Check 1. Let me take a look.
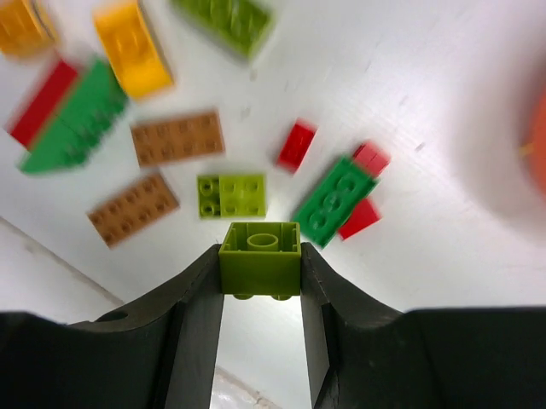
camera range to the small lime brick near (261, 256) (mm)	132
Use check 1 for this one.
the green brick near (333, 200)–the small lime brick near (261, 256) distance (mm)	122
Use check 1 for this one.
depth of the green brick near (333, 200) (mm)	241
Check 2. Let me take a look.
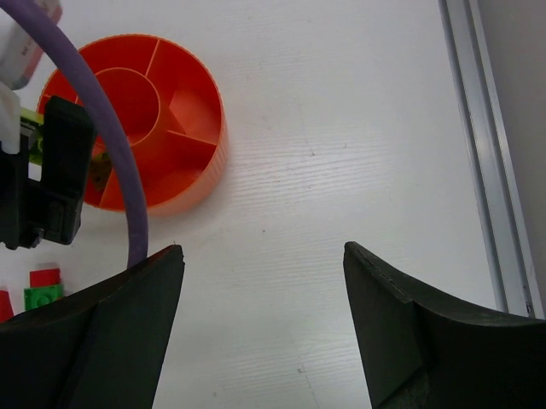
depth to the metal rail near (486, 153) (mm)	393
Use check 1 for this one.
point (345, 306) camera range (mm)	79
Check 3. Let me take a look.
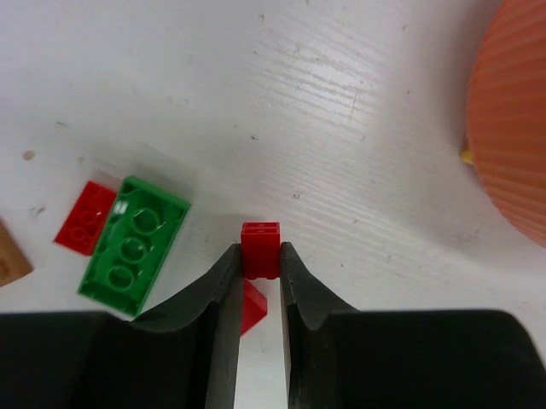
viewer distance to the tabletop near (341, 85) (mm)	156
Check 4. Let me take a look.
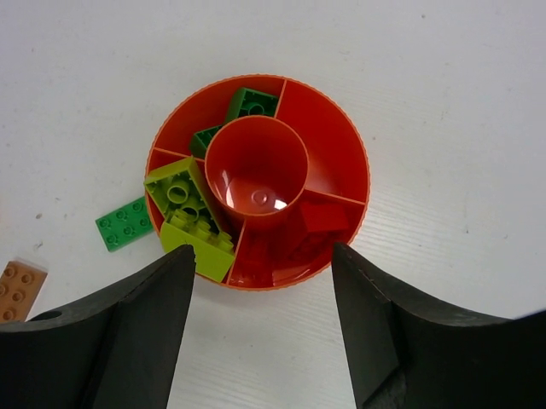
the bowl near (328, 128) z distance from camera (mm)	252
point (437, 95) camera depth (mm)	341
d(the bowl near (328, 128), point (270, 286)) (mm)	124
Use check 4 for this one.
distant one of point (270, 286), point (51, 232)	point (51, 232)
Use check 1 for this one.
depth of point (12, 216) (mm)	264
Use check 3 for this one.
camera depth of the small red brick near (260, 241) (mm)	141
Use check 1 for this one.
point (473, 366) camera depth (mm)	31
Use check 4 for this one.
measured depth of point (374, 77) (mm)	342
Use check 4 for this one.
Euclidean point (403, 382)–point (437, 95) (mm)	341
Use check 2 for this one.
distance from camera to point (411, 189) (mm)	371
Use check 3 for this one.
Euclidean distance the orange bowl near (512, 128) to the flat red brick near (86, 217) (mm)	174
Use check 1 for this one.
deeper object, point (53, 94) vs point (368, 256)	point (368, 256)
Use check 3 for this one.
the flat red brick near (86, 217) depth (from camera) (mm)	154
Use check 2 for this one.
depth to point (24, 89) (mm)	360
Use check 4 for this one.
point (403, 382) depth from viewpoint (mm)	68
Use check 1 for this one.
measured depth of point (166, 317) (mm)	73
